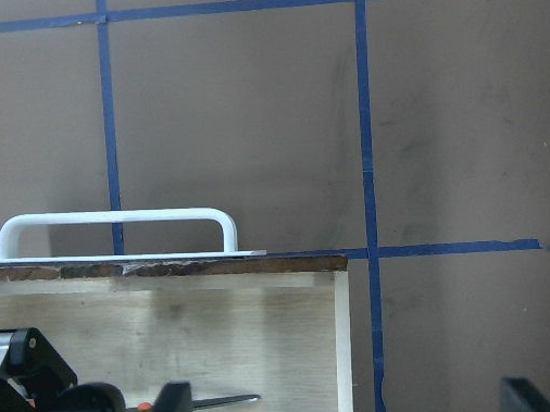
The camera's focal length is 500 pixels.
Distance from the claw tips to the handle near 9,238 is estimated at 0.29m.
